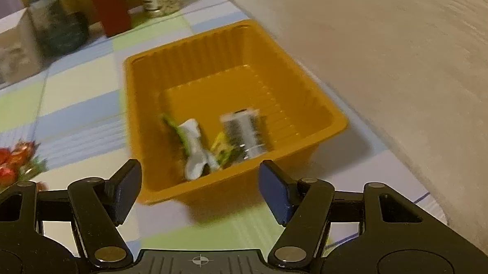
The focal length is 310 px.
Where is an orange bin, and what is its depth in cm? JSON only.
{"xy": [211, 74], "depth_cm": 49.6}
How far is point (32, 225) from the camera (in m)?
0.062
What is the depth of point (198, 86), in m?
0.485
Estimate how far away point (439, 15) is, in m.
0.190
